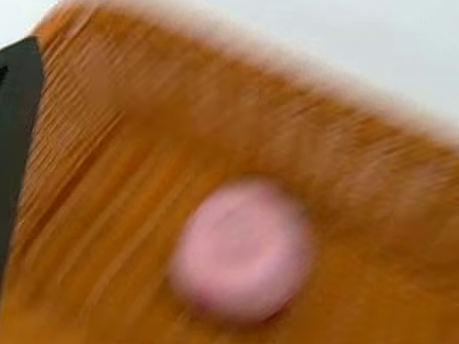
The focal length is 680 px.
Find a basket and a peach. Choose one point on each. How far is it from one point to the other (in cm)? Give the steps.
Basket: pixel (422, 291), depth: about 34.1 cm
Peach: pixel (241, 248), depth: about 31.4 cm
Difference in the image plane: about 9.8 cm
Depth difference = 34.1 - 31.4 = 2.7 cm
Total distance = sqrt(difference in the image plane^2 + depth difference^2) = sqrt(9.8^2 + 2.7^2) = 10.2 cm
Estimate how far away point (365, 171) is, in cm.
33.4
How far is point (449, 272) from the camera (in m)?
0.335
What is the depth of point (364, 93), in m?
0.415
